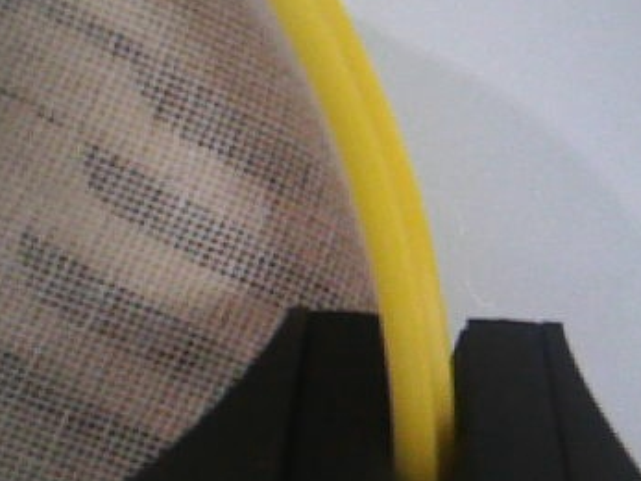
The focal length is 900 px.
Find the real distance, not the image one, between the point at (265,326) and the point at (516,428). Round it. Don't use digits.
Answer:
Seven centimetres.
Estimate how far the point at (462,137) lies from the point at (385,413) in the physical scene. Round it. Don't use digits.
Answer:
Thirteen centimetres.
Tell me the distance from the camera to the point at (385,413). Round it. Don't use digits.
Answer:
Ten centimetres.
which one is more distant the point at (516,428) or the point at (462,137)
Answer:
The point at (462,137).
